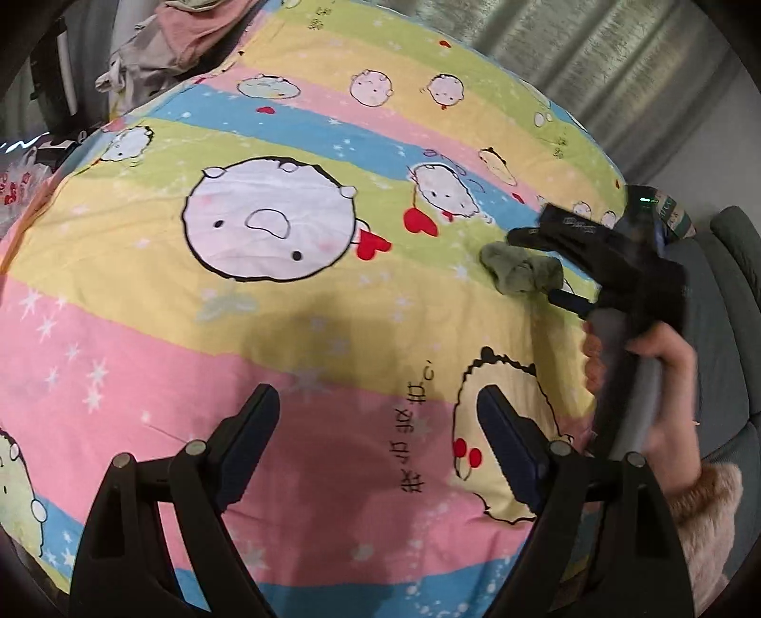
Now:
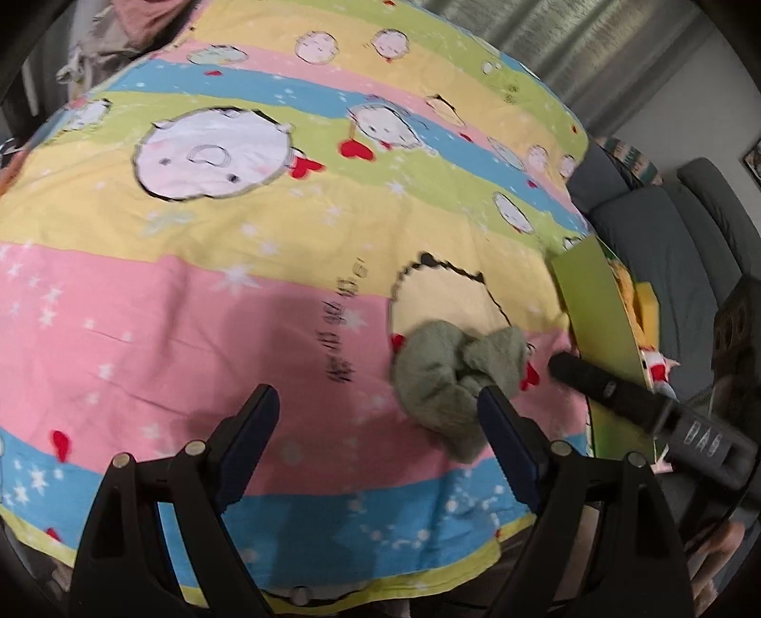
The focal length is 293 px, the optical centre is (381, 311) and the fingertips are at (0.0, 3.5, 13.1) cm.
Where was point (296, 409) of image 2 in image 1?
[368, 517]
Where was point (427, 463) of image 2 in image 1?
[476, 553]
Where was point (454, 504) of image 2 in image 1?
[494, 586]
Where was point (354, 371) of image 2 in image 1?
[422, 480]
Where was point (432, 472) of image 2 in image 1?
[478, 560]
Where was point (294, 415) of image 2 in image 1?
[366, 522]
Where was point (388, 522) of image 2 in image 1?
[436, 599]
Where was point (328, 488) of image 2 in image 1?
[392, 579]
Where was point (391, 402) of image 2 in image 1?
[454, 509]
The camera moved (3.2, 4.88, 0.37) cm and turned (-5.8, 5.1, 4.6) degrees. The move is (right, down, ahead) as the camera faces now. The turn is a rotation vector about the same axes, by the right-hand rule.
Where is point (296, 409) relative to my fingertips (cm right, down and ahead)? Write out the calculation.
In image 1: (368, 517)
Lens distortion: too large to triangulate
Depth ≈ 13.4 cm
Right of the camera ≈ -4.2 cm
Down from the camera ≈ 4.8 cm
Offset = (right, down, depth) - fingertips = (-4.2, 4.8, 13.4) - (0.0, 3.5, 13.1) = (-4.2, 1.3, 0.3) cm
Between the fingers? maybe
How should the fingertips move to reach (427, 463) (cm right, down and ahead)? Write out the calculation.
In image 1: (476, 553)
Lens distortion: too large to triangulate
Depth ≈ 14.6 cm
Right of the camera ≈ 2.6 cm
Down from the camera ≈ 8.5 cm
Offset = (right, down, depth) - fingertips = (2.6, 8.5, 14.6) - (0.0, 3.5, 13.1) = (2.6, 5.0, 1.5) cm
Between the fingers? no
